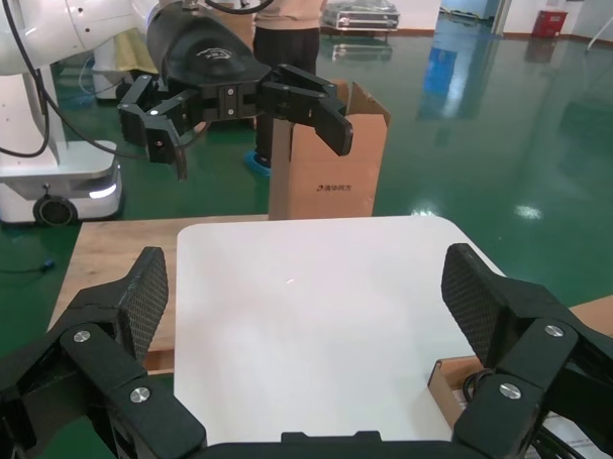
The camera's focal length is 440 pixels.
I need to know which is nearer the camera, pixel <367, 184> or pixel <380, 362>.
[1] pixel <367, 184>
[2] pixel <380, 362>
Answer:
2
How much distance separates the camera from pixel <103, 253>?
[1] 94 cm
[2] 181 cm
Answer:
2
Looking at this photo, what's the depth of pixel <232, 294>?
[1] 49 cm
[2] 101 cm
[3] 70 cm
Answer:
3
